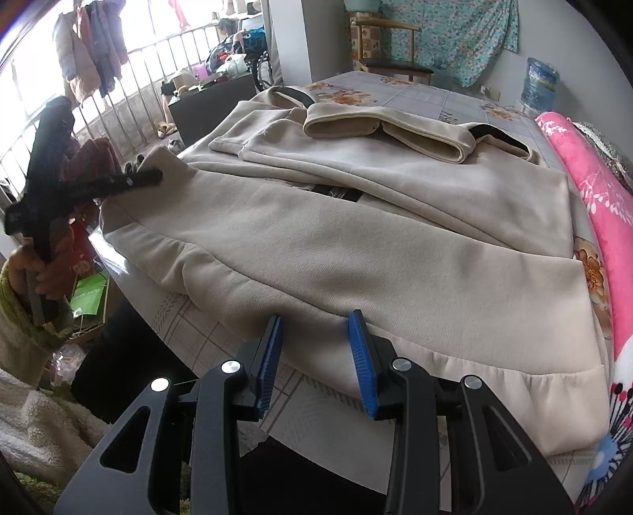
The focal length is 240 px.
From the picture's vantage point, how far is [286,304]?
12.2 centimetres

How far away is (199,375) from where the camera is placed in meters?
0.128

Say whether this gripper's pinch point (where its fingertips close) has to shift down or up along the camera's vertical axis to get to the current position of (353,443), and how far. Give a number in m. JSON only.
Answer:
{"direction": "down", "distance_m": 0.057}

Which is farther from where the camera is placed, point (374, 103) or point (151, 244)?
point (374, 103)

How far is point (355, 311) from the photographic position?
0.383 feet

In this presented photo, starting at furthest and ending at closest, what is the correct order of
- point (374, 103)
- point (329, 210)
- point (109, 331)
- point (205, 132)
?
point (205, 132) > point (374, 103) > point (109, 331) > point (329, 210)

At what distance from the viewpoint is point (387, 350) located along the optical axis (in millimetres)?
88

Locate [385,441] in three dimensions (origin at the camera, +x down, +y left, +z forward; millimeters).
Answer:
(93, -37, 96)

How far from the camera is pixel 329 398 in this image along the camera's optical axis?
114 millimetres

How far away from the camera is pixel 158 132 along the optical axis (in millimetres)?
1757

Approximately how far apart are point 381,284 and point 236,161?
8.03 inches

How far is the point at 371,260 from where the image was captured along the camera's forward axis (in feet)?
0.477

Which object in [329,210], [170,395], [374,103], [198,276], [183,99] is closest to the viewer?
[170,395]

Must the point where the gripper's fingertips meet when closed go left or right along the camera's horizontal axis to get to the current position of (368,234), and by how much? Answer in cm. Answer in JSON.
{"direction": "right", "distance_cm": 3.4}

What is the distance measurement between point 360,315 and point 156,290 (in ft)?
0.528

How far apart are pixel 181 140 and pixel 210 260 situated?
1.689 m

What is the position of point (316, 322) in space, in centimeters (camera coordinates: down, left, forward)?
(3.1, -0.2, 12.0)

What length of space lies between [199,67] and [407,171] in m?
1.766

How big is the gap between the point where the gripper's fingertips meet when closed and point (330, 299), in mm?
18

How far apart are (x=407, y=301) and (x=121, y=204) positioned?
28.4cm

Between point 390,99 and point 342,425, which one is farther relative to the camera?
point 390,99

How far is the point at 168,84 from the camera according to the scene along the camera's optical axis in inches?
48.15

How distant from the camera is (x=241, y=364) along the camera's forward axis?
7.7cm

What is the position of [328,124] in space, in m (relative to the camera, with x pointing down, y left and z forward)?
(-0.154, -0.017, 0.245)

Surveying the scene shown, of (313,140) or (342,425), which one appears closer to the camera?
(342,425)

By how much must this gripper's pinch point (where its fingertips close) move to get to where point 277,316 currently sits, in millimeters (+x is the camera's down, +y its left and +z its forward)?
(-10, 19, -15)

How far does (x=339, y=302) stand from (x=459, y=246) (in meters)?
0.092
